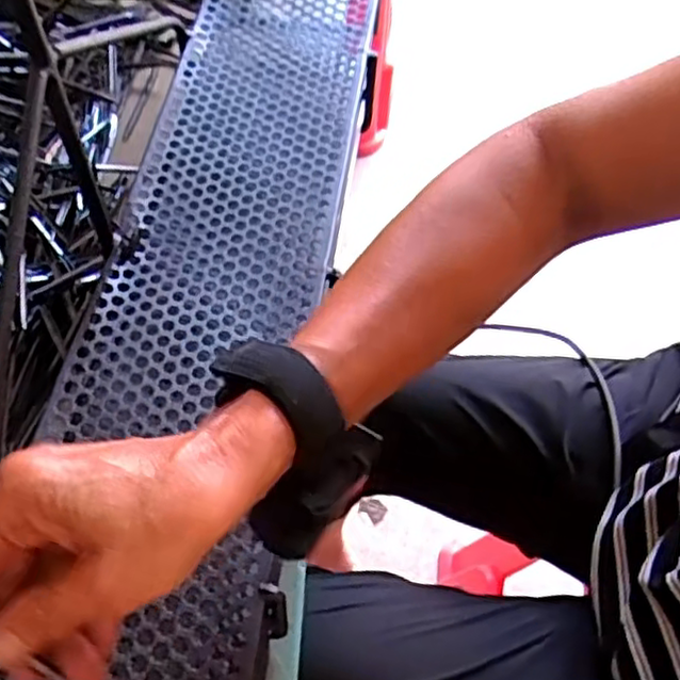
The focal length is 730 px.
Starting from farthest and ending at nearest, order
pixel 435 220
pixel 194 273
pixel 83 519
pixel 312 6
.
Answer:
1. pixel 312 6
2. pixel 194 273
3. pixel 435 220
4. pixel 83 519

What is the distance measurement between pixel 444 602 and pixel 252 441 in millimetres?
311

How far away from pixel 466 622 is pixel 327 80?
1.331 ft

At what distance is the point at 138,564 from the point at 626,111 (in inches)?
10.28

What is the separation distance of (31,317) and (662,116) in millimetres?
393

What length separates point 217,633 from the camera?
34.2 centimetres

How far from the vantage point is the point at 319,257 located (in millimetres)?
463

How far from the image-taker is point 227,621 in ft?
1.129

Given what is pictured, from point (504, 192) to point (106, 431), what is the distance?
9.58 inches

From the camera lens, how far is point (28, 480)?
9.48 inches

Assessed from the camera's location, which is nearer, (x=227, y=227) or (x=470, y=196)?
(x=470, y=196)

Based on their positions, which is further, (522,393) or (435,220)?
(522,393)

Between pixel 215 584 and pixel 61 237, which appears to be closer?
pixel 215 584

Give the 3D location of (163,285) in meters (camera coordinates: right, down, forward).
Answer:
(-0.112, -0.035, 0.455)

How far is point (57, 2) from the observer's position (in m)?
0.689

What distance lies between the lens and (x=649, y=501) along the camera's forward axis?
17.43 inches

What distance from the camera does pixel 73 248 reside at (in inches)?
21.16

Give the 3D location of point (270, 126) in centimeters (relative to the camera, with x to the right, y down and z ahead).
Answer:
(-5.1, -15.3, 52.4)

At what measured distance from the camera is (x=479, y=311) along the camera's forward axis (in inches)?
13.26

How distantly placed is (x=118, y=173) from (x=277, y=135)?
5.90 inches

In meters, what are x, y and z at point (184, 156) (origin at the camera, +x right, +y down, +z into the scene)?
(-0.110, -0.129, 0.510)

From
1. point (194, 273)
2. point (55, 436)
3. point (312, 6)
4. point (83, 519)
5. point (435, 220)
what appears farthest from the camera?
point (312, 6)

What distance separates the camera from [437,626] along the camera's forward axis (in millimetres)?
494
